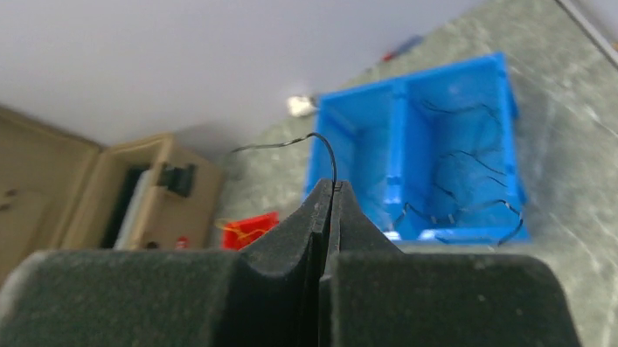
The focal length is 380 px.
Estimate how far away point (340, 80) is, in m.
0.809
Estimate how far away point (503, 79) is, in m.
0.493
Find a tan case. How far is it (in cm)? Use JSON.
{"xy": [46, 178], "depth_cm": 77.8}
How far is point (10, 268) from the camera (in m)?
0.706
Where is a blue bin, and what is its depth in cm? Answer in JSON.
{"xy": [414, 128], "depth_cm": 57.4}
